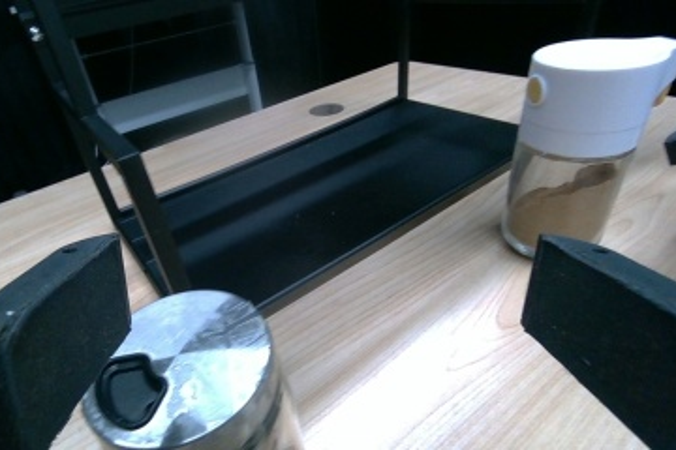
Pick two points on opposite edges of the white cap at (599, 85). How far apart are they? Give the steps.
True size: about 6.7 cm
Edges: (599, 40), (599, 156)
Size in the image = 156 - 40 = 116 px
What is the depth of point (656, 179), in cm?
32.5
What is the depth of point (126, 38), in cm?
177.9
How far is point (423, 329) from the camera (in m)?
0.251
